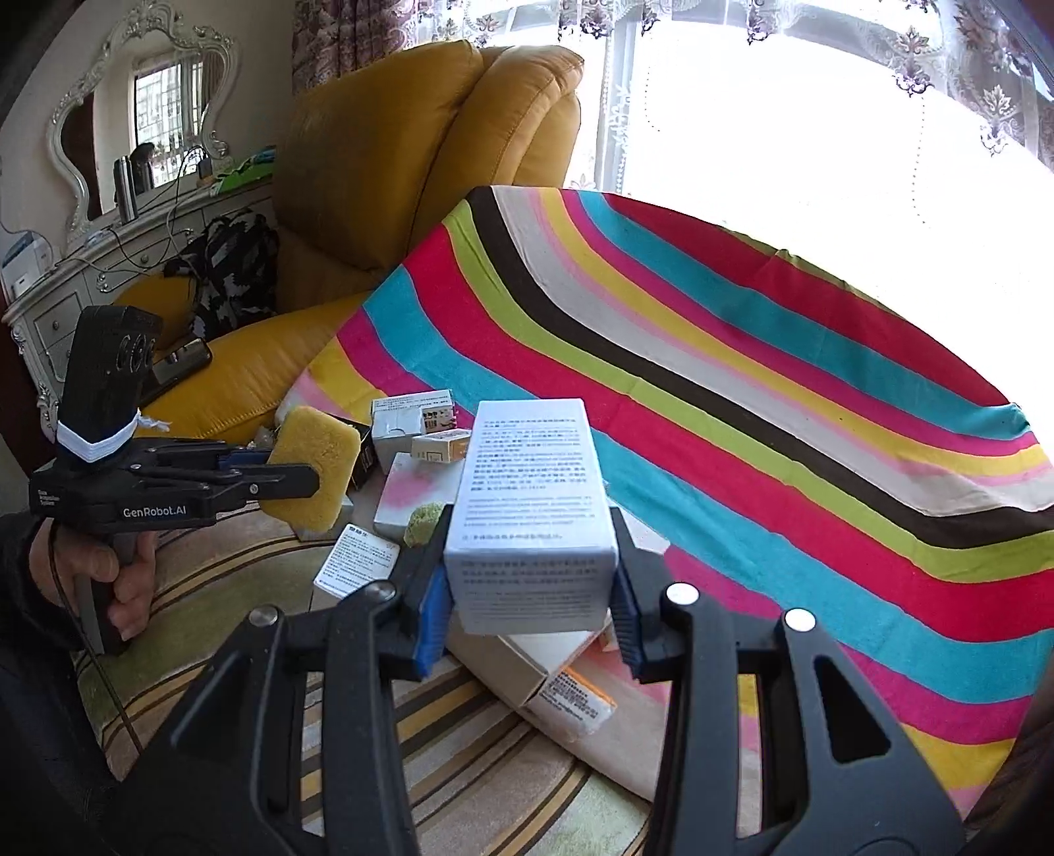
Question: Exceeds 10 cm in width: the white box? Yes or no?
Answer: No

Question: Give me the range from the camera to the white box. [centimetres]
Answer: About 9.9 cm

Question: How far does the mustard leather sofa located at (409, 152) lie from the point of view of this shot (centimetres)?
Answer: About 47.1 cm

Question: Find the distance between the white box located at (531, 514) and the mustard leather sofa. [centimetres]
Answer: About 56.9 cm

